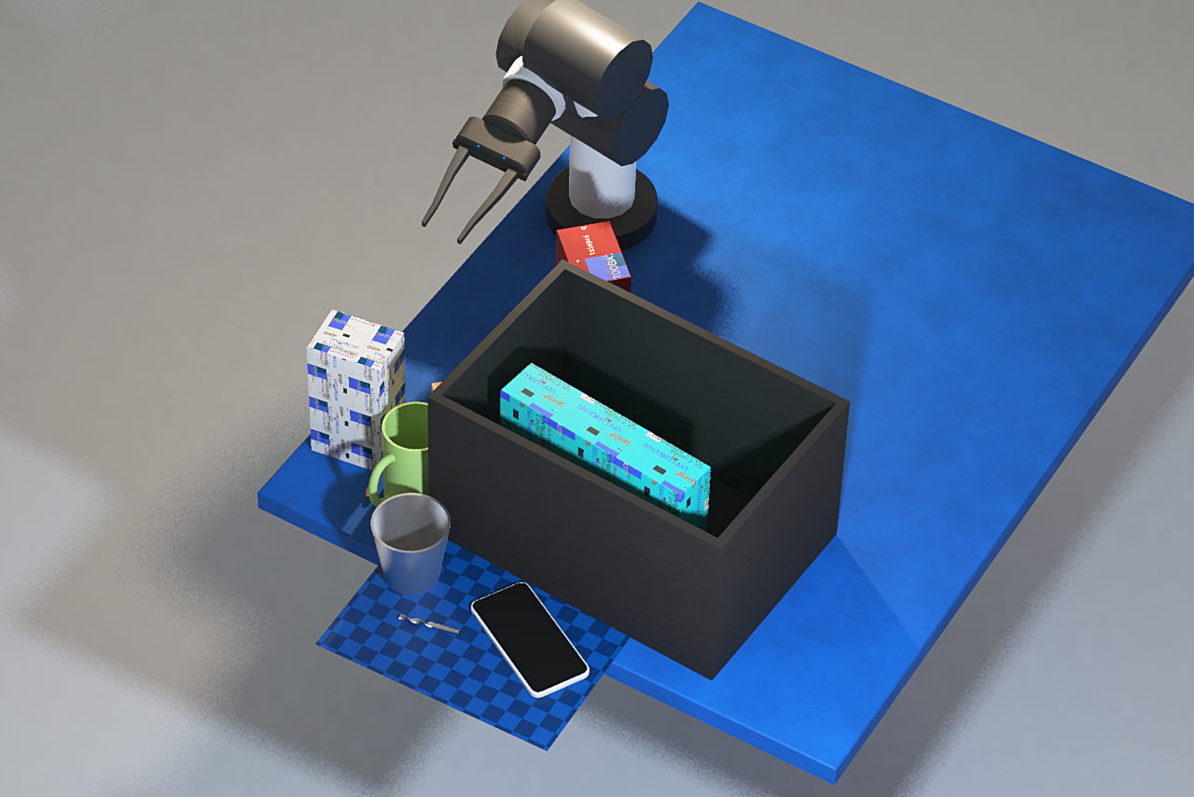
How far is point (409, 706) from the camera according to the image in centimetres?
498.6

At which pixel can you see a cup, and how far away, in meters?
(410,540), 4.306 meters

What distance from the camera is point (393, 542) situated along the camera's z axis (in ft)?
14.098

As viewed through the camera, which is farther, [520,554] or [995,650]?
[995,650]

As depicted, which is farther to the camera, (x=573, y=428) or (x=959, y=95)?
(x=959, y=95)

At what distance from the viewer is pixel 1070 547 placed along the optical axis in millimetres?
5198

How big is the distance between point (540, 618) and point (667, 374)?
1.037ft

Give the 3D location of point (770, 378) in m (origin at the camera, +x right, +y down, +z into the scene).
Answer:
(0.190, -0.022, 4.232)

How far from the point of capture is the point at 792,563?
13.993ft

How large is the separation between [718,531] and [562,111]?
1.776ft

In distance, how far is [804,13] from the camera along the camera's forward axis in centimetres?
593.4

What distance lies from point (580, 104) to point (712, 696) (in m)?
0.730

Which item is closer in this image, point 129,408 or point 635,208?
point 635,208

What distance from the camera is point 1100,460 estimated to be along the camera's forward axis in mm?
5308

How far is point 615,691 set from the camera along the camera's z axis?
16.442 feet

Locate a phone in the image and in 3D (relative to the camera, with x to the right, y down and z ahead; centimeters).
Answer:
(530, 639), at (-7.3, 26.5, 422.8)

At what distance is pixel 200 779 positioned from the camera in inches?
192.85

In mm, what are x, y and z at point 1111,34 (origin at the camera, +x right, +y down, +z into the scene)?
(791, -559, 5915)

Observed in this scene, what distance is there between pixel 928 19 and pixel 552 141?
25.41 inches
